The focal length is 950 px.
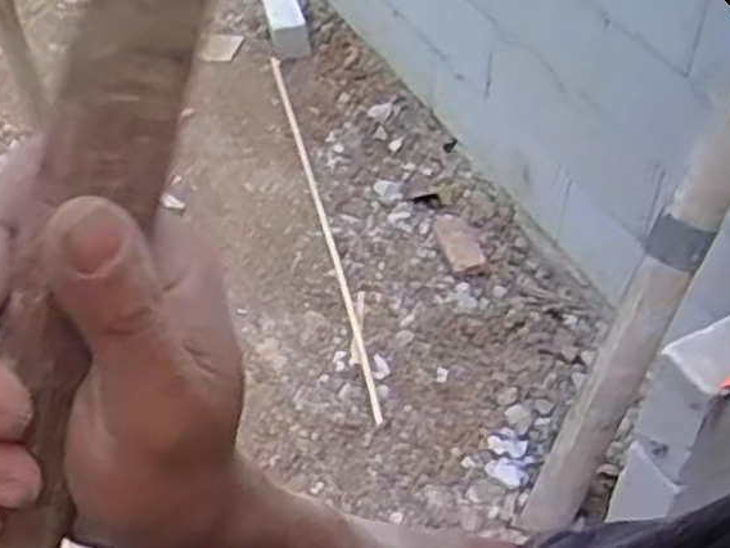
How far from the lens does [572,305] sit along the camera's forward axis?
1993mm

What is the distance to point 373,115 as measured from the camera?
7.960 ft

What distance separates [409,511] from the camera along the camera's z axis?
1.658m

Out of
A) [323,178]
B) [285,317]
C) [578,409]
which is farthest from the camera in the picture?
[323,178]

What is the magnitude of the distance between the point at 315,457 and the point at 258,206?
0.673 meters

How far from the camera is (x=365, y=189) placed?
2.252m

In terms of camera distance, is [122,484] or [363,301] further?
[363,301]

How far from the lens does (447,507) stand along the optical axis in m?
1.671

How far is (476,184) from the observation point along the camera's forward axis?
225.0 cm

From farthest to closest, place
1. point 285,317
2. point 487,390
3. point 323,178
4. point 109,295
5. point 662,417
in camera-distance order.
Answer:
point 323,178, point 285,317, point 487,390, point 662,417, point 109,295

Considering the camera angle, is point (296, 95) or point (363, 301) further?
point (296, 95)

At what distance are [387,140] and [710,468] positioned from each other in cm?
134.7

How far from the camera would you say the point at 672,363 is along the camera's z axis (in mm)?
1149

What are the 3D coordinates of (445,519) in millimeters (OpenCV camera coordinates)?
(141, 429, 1660)

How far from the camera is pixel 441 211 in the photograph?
2191 millimetres

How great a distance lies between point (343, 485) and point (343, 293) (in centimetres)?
48.0

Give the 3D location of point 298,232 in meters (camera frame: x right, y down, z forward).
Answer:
(-0.147, -0.093, 2.120)

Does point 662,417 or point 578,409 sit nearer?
point 662,417

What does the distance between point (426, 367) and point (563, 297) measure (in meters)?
0.351

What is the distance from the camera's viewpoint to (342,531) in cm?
34.4

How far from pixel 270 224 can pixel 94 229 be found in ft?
6.307

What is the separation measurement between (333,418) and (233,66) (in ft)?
3.979

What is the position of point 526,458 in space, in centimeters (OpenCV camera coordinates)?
(29.5, 33.8, 173.0)
